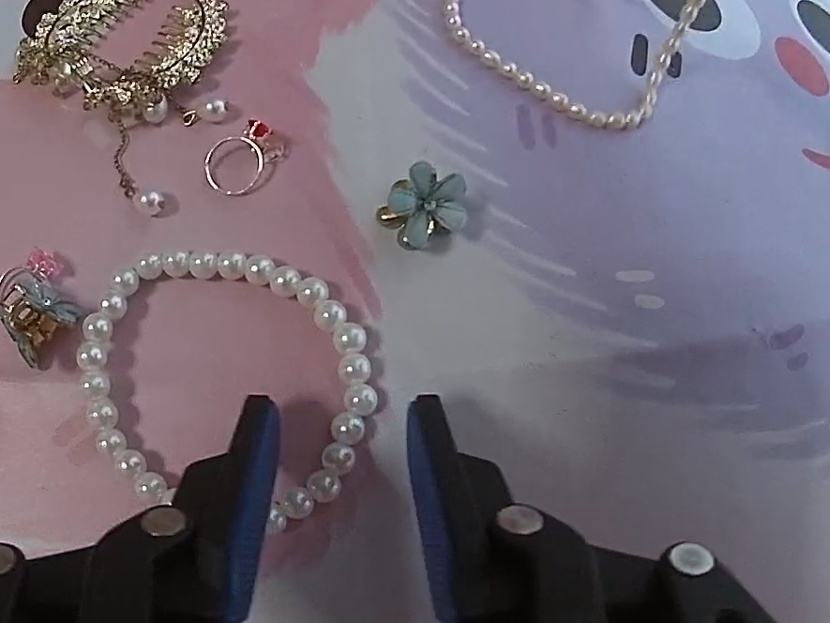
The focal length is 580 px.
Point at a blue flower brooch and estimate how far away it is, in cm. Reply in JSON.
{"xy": [431, 214], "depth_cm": 14.5}
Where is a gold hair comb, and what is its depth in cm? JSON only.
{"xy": [117, 40], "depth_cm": 17.8}
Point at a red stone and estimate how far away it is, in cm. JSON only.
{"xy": [239, 162], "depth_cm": 16.0}
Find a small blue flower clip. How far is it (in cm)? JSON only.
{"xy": [37, 312], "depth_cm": 13.7}
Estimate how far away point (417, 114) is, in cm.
16.7
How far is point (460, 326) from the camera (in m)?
0.143
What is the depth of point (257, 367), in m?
0.139
